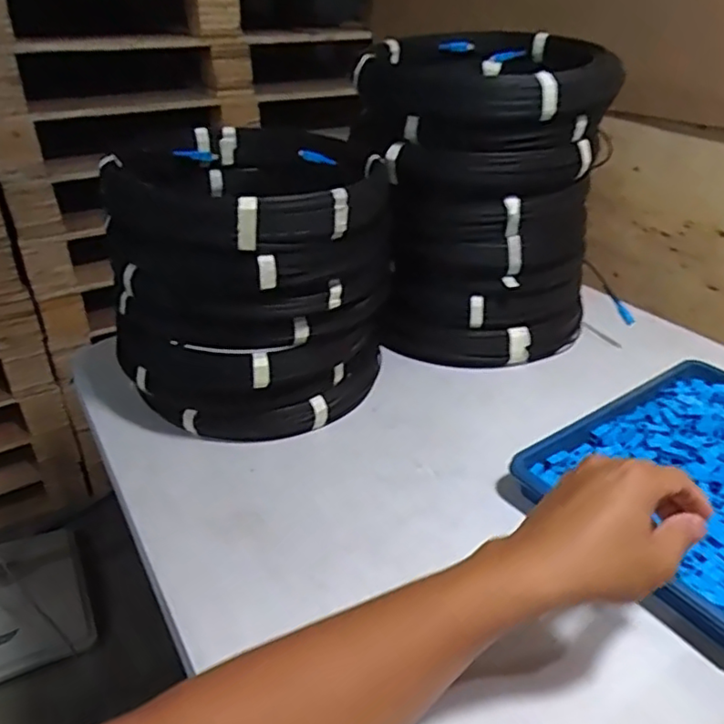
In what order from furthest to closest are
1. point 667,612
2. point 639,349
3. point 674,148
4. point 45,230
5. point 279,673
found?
1. point 45,230
2. point 674,148
3. point 639,349
4. point 667,612
5. point 279,673

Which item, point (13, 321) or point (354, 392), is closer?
point (354, 392)

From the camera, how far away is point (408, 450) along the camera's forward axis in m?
0.636

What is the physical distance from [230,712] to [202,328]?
1.152 feet

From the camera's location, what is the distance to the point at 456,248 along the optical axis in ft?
2.319

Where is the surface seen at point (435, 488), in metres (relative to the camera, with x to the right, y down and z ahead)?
(0.071, 0.122, 0.595)

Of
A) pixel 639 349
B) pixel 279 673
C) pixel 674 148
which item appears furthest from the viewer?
pixel 674 148

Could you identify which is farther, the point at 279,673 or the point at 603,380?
the point at 603,380

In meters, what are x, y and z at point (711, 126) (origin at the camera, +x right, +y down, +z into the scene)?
(0.484, -0.326, 0.849)

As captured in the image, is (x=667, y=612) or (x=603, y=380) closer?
(x=667, y=612)

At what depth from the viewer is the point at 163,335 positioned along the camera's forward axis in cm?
61.0

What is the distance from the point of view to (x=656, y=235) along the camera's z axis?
988 mm

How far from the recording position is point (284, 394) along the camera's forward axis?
0.618m

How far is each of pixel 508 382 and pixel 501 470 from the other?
157mm

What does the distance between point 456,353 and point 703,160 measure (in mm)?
470

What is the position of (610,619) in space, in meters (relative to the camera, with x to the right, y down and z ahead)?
(0.190, 0.197, 0.470)

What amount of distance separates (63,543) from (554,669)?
129.5cm

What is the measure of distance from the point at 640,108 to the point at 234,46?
31.28 inches

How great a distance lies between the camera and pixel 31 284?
1.260m

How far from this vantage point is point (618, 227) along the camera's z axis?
103.7cm

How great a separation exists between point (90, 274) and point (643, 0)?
1.285m

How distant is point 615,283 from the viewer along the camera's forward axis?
1073 millimetres

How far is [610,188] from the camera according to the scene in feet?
3.287
